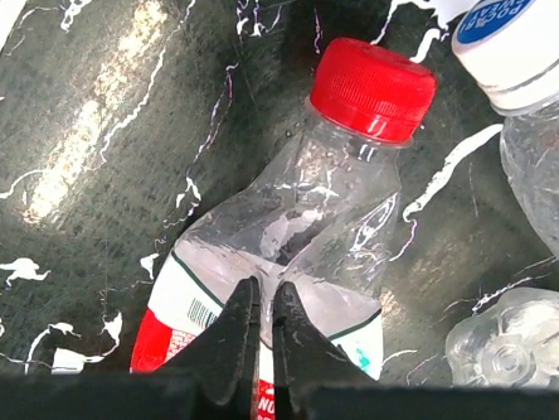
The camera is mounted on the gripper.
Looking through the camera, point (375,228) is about 16 centimeters away.
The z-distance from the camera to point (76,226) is 18 centimeters.
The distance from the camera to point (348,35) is 16 centimeters.
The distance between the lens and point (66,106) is 16 centimeters.
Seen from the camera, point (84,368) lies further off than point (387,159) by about 6 centimeters.
